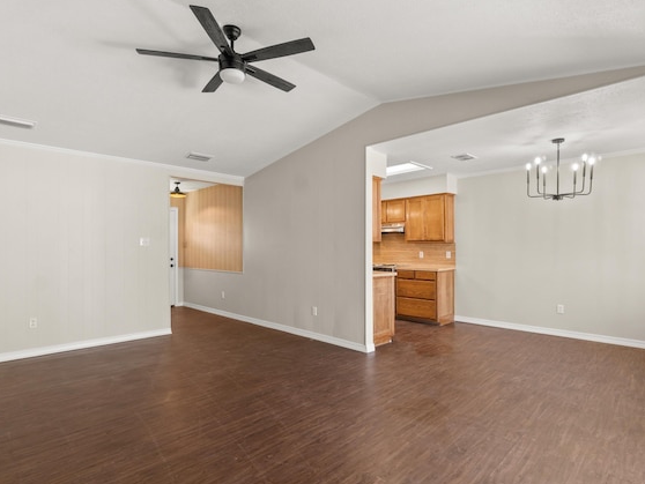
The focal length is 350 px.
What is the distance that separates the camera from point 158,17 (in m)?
2.75

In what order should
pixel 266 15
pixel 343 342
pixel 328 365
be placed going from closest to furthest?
1. pixel 266 15
2. pixel 328 365
3. pixel 343 342

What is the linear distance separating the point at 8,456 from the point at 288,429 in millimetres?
1832

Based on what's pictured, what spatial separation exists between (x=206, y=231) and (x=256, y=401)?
5.36m

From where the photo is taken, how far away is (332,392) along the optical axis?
10.8 ft

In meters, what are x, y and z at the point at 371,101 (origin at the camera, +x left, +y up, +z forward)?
(-0.59, 1.71, 4.36)

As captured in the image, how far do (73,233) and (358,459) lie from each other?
15.2ft

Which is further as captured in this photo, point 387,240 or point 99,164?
point 387,240

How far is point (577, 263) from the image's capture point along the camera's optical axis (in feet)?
17.3

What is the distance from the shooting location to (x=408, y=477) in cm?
205

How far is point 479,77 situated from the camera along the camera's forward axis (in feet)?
11.0

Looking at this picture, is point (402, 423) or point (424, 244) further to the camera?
point (424, 244)

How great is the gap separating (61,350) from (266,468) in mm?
3934

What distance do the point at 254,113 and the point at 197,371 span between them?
3.10 m

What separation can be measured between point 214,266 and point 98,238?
2.68 meters

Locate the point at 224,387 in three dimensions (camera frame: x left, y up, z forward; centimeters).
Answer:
(96, -143, 342)

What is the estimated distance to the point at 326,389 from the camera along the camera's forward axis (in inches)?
132

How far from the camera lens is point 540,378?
364cm

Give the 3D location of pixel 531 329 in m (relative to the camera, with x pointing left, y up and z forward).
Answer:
(-3.32, -1.41, 5.67)

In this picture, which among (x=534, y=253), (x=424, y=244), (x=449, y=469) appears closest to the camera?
(x=449, y=469)

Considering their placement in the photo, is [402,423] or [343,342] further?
[343,342]

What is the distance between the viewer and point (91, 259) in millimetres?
4879

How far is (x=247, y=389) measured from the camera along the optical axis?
132 inches
